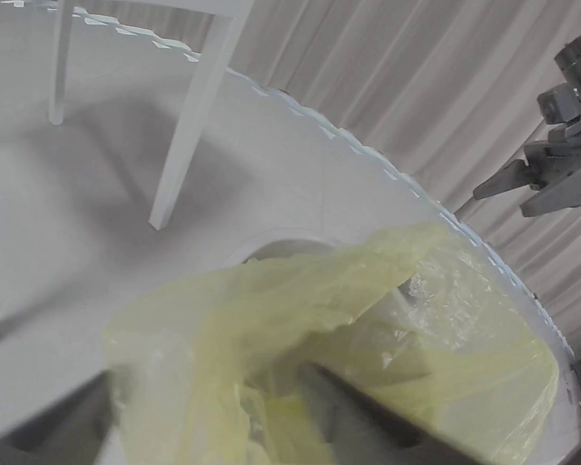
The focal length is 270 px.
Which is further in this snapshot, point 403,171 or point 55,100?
point 403,171

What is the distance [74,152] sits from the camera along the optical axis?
1.380 feet

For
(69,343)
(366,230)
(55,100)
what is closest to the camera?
(69,343)

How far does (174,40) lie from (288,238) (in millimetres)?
1371

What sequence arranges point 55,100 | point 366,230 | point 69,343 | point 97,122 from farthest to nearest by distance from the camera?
point 366,230, point 97,122, point 55,100, point 69,343

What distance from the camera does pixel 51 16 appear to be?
0.776 m

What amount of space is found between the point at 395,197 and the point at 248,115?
0.694 meters

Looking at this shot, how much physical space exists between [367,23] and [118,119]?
3.465 feet

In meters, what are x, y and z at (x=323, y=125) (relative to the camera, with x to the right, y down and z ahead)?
(0.170, -0.502, 1.268)

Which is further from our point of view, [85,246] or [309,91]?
[309,91]

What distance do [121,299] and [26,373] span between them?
16.6cm

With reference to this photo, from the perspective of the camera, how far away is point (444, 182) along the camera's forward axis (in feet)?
4.635

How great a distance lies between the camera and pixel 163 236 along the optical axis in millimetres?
438

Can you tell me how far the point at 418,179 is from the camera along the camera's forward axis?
4.670ft

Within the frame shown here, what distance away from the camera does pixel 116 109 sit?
573 millimetres

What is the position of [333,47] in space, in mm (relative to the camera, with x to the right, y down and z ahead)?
(224, -776, 1053)

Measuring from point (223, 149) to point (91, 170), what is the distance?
14.07 inches

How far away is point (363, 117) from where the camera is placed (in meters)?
1.254

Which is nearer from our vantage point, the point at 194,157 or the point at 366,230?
the point at 194,157

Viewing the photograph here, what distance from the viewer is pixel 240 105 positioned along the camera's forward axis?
956mm

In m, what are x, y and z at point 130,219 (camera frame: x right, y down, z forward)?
(-0.276, -0.023, 0.417)

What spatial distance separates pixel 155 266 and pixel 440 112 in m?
1.358

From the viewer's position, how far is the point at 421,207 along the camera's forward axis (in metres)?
1.312
